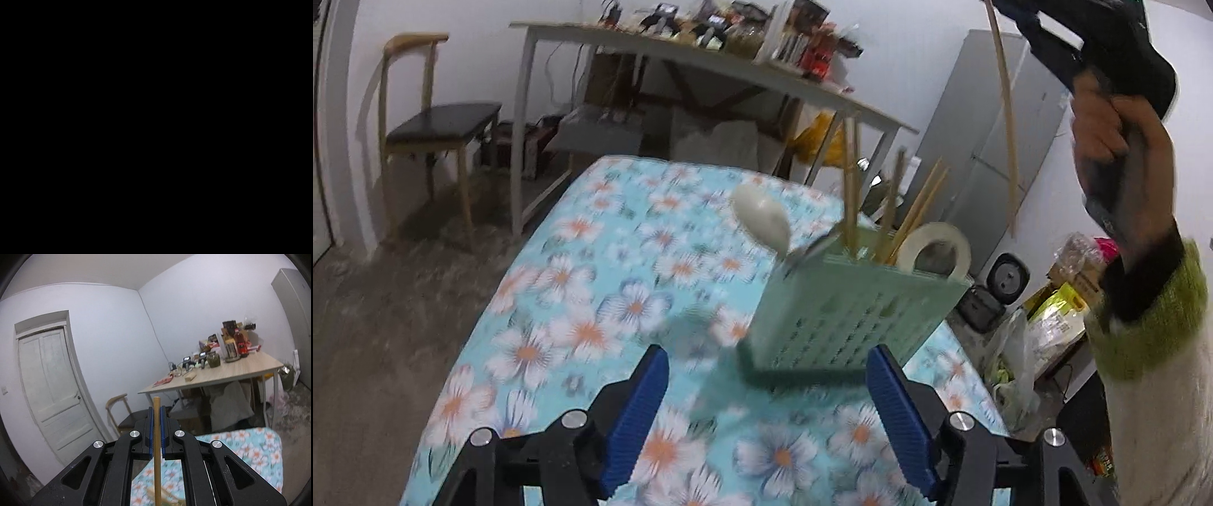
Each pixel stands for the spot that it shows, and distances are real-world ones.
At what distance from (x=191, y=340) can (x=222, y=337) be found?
648mm

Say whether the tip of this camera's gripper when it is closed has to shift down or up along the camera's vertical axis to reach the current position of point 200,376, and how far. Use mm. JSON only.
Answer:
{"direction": "up", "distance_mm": 72}

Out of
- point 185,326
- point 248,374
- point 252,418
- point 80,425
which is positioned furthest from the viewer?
point 185,326

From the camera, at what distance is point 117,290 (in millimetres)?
1755

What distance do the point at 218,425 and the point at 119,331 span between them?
1895 millimetres

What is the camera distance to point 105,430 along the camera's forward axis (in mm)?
1363

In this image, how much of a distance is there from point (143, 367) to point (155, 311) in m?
1.263

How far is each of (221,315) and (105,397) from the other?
209.6cm

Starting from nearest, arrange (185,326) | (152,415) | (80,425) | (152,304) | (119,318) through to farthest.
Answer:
1. (152,415)
2. (80,425)
3. (119,318)
4. (185,326)
5. (152,304)

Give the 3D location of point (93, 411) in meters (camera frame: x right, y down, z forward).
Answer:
(-0.858, 0.386, 1.366)

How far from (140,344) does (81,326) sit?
41.46 inches

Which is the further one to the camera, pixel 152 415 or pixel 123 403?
pixel 123 403

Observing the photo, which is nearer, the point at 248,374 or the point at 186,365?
the point at 248,374

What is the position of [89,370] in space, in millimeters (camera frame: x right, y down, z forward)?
(-847, -125, 1268)

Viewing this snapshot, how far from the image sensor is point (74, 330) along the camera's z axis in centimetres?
114.6

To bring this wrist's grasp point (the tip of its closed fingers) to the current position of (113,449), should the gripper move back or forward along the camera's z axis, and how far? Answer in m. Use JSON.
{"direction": "back", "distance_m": 0.061}

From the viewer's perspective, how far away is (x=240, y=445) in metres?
0.361

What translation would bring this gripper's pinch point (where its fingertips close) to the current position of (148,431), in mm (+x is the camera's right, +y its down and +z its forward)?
(-9, 1, -45)

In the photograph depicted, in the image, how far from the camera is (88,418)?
4.522 ft

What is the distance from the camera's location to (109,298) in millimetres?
1621

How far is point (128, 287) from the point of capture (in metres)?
2.001

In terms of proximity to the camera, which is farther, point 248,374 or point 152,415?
point 248,374

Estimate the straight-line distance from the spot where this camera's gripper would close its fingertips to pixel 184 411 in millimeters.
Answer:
1083

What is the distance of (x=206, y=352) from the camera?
1.209 meters

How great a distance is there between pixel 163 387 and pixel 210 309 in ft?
5.195

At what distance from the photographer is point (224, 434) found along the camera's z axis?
17.97 inches

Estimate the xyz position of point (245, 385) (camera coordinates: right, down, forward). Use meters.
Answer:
(0.958, 0.051, 1.066)
